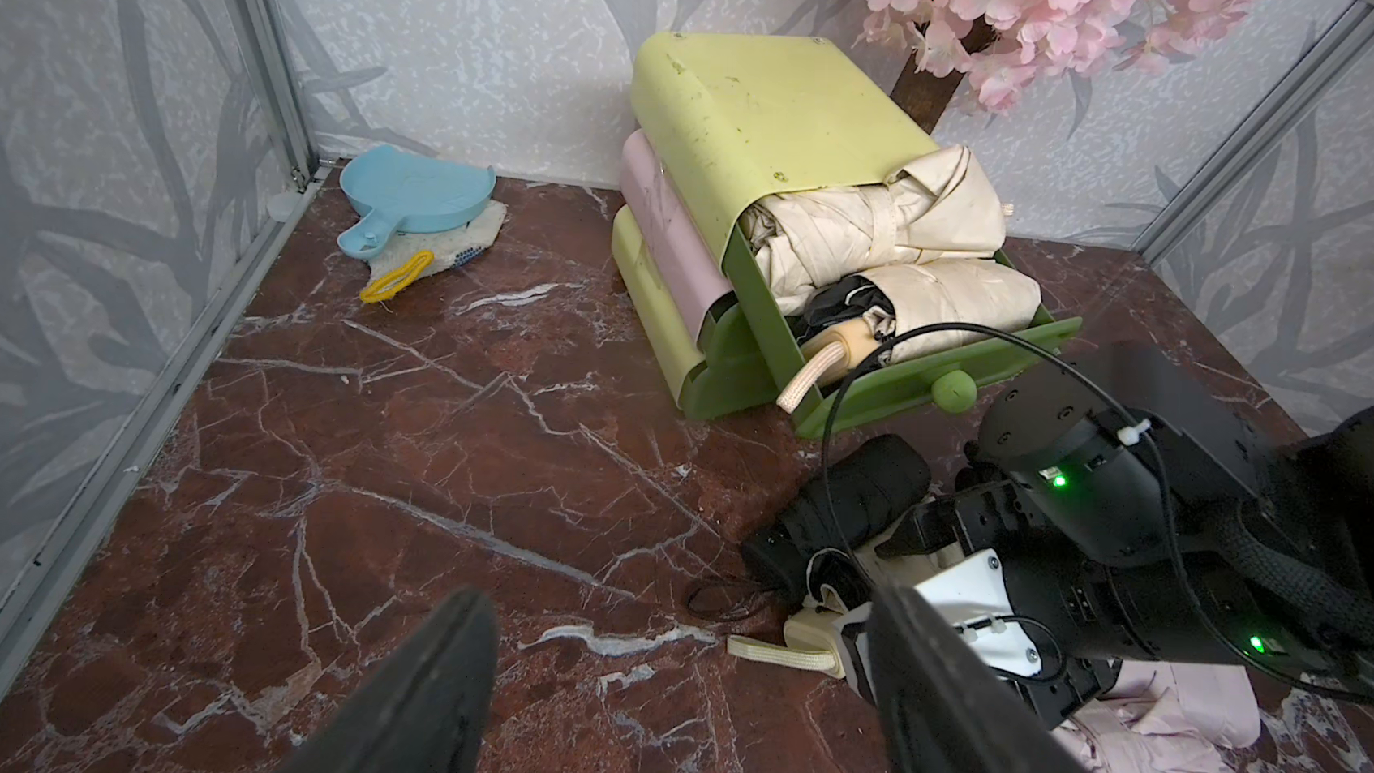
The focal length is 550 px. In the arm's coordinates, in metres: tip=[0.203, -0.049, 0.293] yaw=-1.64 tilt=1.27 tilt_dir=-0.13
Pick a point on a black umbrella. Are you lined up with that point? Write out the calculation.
Black umbrella: pixel (857, 496)
Spot straight below the gripper: below the image
Gap right in the image: about 0.183 m
Gap up in the image: about 0.164 m
Image right, in the arm's axes = (cos(yaw), sin(yaw)) = (cos(-1.64), sin(-1.64)) = (-0.069, -0.998)
Image up, in the arm's axes = (-sin(yaw), cos(yaw)) = (0.998, -0.069)
Move = gap right * image right + gap up * image up = 0.183 * (-0.069, -0.998) + 0.164 * (0.998, -0.069) = (0.151, -0.194) m
Goal = tip + move = (0.203, -0.049) + (0.151, -0.194) = (0.354, -0.243) m
Distance to move = sqrt(0.151^2 + (-0.194)^2) = 0.246 m
Lined up (within 0.02 m)? 0.246 >= 0.02, so no
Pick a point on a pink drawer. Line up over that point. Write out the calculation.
Pink drawer: pixel (668, 235)
Spot straight below the gripper: below the image
Gap right in the image: about 0.023 m
Gap up in the image: about 0.306 m
Image right, in the arm's axes = (cos(yaw), sin(yaw)) = (cos(-1.64), sin(-1.64)) = (-0.069, -0.998)
Image up, in the arm's axes = (-sin(yaw), cos(yaw)) = (0.998, -0.069)
Move = gap right * image right + gap up * image up = 0.023 * (-0.069, -0.998) + 0.306 * (0.998, -0.069) = (0.304, -0.044) m
Goal = tip + move = (0.203, -0.049) + (0.304, -0.044) = (0.507, -0.093) m
Distance to move = sqrt(0.304^2 + (-0.044)^2) = 0.307 m
Lined up before moving (within 0.02 m)? 0.307 >= 0.02, so no
